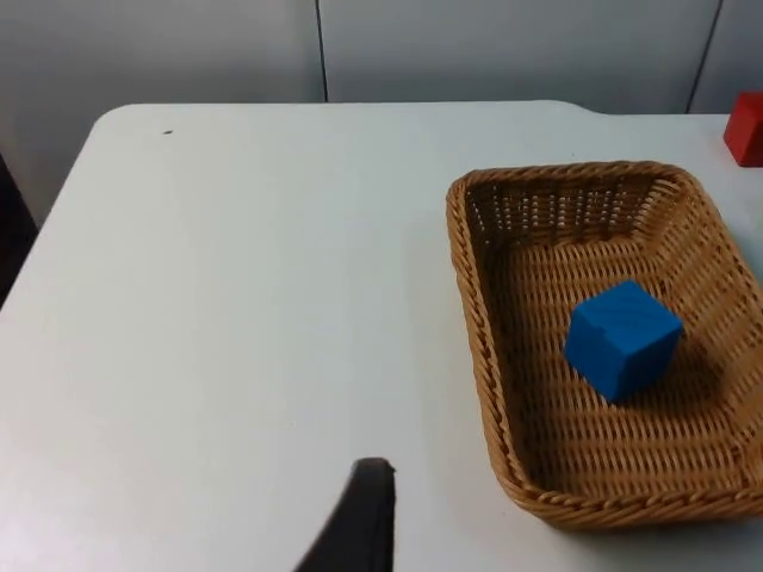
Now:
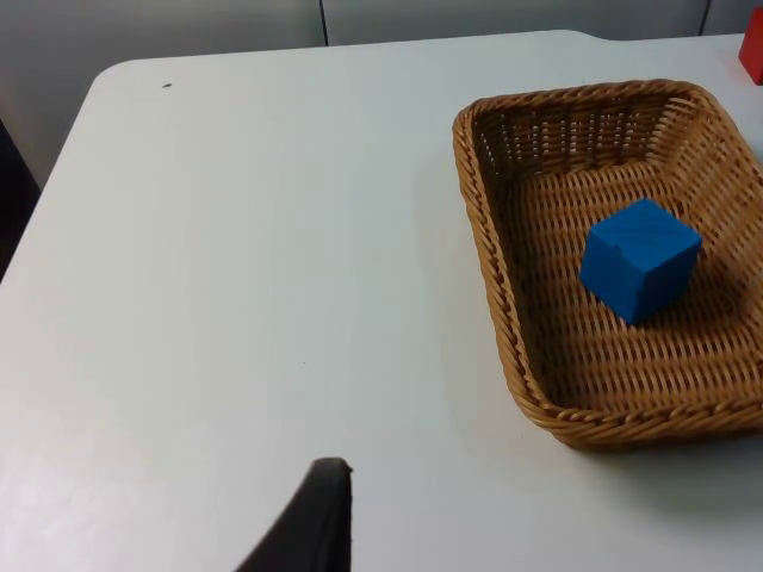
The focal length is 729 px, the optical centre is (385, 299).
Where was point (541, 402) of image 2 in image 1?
[523, 482]
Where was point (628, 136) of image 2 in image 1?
[615, 213]
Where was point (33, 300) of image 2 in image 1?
[22, 346]
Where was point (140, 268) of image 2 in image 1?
[131, 318]
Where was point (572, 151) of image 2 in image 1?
[560, 225]
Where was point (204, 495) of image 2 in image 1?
[183, 558]
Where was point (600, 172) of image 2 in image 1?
[586, 246]
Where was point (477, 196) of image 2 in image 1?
[467, 267]
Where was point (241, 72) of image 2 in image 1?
[241, 124]
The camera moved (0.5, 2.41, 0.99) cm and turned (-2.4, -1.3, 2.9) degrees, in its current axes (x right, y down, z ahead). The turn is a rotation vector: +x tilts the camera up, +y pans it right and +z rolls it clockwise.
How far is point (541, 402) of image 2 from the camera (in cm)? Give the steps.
Same point in image 1: (523, 482)
Lens distortion: small
With the camera's turn undone = (523, 482) rotated by (2.4, 1.3, -2.9) degrees = (547, 443)
Shift in y = 443 - 402 = 41 px
Pixels from centre = 443 - 299 = 144 px
Depth = (focal length · move down - pixels from centre · move ahead) / shift = (729 · 2.41 - 144 · 0.99) / 41 = (1756.89 - 142.56) / 41 = 1614.33 / 41 = 39.4 cm
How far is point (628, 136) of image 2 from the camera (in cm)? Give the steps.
Same point in image 1: (615, 213)
Lens distortion: small
With the camera's turn undone = (615, 213) rotated by (2.4, 1.3, -2.9) degrees = (629, 169)
Shift in y = 169 - 136 = 33 px
Pixels from centre = 169 - 299 = -130 px
Depth = (focal length · move down - pixels from centre · move ahead) / shift = (729 · 2.41 - (-130) · 0.99) / 33 = (1756.89 - (-128.7)) / 33 = 1885.59 / 33 = 57.1 cm
